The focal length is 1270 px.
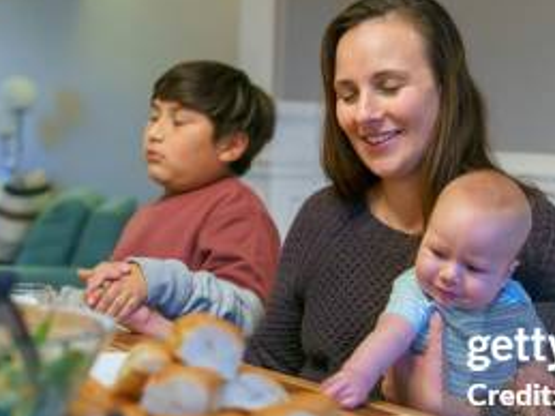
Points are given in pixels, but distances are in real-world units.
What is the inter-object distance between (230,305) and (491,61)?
1.42 metres

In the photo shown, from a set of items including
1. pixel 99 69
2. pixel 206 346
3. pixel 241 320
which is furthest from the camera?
pixel 99 69

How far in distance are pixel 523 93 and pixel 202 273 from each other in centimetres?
138

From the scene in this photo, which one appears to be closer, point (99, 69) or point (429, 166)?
point (429, 166)

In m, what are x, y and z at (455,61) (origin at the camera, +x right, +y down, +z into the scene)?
(0.26, -0.21, 1.85)

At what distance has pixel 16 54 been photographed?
19.9ft

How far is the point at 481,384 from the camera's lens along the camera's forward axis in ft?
5.07

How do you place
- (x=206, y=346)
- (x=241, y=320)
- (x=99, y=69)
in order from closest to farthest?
(x=206, y=346) → (x=241, y=320) → (x=99, y=69)

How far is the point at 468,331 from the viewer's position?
1577mm

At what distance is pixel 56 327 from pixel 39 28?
4945mm

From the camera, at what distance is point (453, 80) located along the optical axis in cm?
184

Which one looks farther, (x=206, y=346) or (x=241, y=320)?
(x=241, y=320)

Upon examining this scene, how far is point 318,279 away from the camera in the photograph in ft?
6.39

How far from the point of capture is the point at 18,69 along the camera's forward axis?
19.9ft

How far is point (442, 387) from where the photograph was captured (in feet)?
5.09

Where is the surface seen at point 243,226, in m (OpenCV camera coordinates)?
(-0.07, 0.04, 2.44)

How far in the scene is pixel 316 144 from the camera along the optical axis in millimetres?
3823

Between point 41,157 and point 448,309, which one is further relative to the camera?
point 41,157

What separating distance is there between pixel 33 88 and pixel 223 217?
340cm

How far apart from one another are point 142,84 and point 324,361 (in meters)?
3.25

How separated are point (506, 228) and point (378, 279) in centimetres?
32

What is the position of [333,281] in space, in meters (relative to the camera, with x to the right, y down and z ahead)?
(0.08, 0.11, 1.92)

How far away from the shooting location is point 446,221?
157cm
